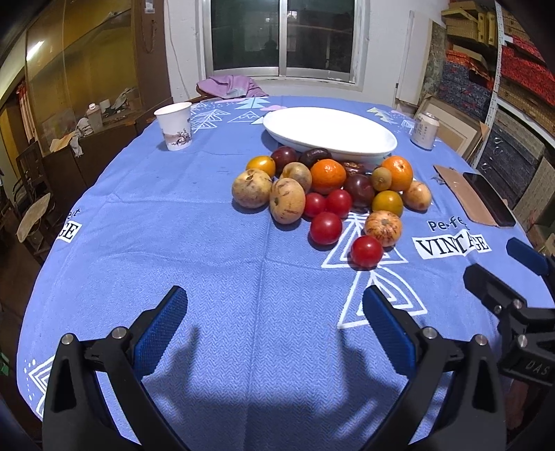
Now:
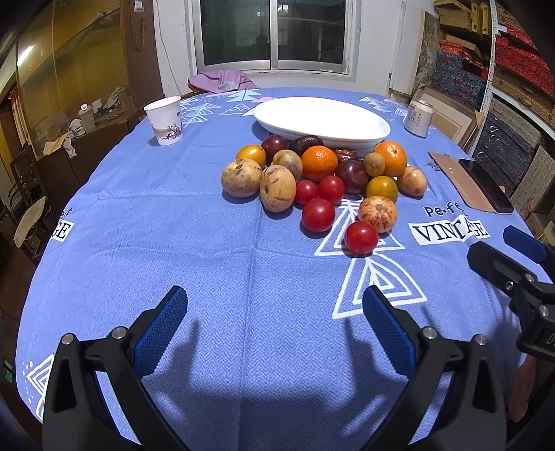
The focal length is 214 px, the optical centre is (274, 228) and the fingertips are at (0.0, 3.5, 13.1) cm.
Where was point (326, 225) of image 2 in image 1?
[333, 238]
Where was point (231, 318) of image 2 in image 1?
[241, 326]
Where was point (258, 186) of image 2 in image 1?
[268, 197]
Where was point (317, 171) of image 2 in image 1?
[325, 184]
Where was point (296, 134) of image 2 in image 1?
[305, 146]
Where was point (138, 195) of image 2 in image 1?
[148, 200]
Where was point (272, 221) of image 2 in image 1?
[281, 232]
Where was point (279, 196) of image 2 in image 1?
[289, 209]
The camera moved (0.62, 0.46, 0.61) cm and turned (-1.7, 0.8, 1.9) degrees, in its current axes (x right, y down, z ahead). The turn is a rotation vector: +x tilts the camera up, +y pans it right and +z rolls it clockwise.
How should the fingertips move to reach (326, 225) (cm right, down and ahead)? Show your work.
Match in image 1: (333, 238)
Lens distortion: small
With the camera's turn undone = (333, 238) rotated by (1.7, -0.8, -1.9) degrees = (330, 230)
Shift in y = 230 - 225 = 5 px, too small to triangulate
Depth by eye: about 19.1 cm
Right of the camera: about 4.8 cm
Down from the camera: about -0.3 cm
Offset = (right, down, depth) - fingertips = (4.8, -0.3, 19.1) - (0.0, 3.5, 13.1) = (4.8, -3.8, 6.0) cm
Between the fingers? no
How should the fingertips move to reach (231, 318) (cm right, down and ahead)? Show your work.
Match in image 1: (241, 326)
Lens distortion: small
With the camera's turn undone = (241, 326) rotated by (1.7, -0.8, -1.9) degrees = (242, 320)
Shift in x = 242 - 231 = 11 px
Pixels from centre = 242 - 274 = -32 px
Depth = (focal length * move right - pixels from centre * move ahead) / shift = (214 * 0.62 - (-32) * 0.61) / 11 = (132.68 - (-19.52)) / 11 = 152.2 / 11 = 13.8 cm
Right of the camera: about -3.0 cm
Down from the camera: about 6.3 cm
Offset = (right, down, depth) - fingertips = (-3.0, 6.3, 13.8) - (0.0, 3.5, 13.1) = (-3.0, 2.8, 0.7) cm
Between the fingers? no
